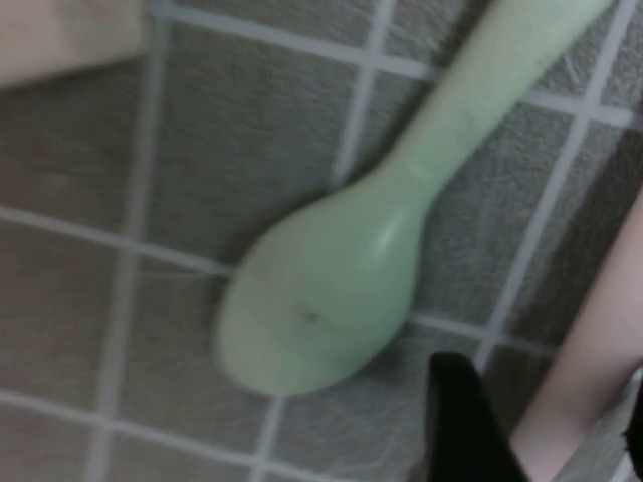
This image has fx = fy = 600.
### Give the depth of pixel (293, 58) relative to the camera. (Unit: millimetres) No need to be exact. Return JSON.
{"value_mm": 113}

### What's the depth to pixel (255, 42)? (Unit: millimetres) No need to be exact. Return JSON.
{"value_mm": 114}

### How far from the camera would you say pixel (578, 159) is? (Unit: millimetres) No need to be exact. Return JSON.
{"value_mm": 112}

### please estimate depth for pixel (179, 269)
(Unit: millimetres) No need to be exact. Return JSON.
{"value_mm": 134}

